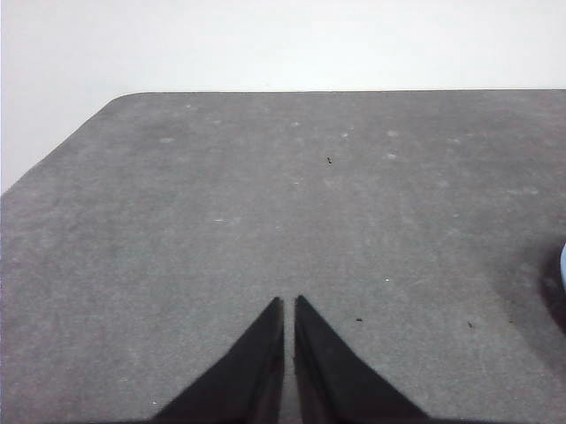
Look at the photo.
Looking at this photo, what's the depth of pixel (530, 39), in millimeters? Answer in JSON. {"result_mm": 680}
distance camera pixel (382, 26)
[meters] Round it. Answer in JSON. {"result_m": 0.66}
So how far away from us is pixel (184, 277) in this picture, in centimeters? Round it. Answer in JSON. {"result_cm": 31}
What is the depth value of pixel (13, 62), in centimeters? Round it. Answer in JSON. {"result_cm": 66}
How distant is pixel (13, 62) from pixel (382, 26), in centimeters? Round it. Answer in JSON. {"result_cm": 61}
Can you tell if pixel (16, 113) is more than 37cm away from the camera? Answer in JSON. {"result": true}
